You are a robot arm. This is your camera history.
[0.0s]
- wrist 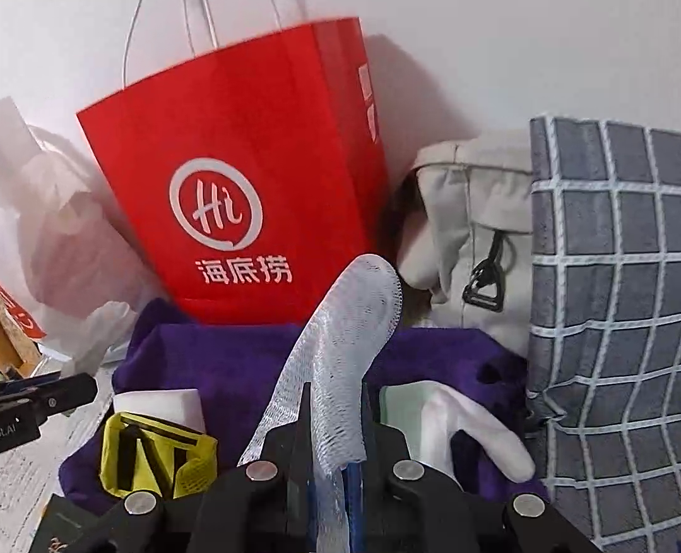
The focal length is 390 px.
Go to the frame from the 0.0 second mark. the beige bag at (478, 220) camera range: 26.9 cm
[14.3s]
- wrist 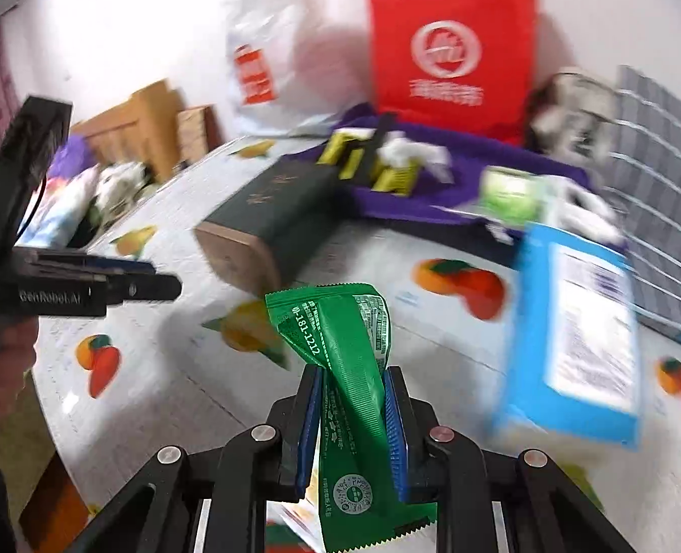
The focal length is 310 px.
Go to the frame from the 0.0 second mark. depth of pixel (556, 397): 21.9 cm
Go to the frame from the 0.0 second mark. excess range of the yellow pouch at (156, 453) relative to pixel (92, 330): 6.5 cm
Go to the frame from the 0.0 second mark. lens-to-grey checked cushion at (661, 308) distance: 18.9 cm
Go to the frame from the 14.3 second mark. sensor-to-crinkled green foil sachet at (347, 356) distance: 11.8 cm
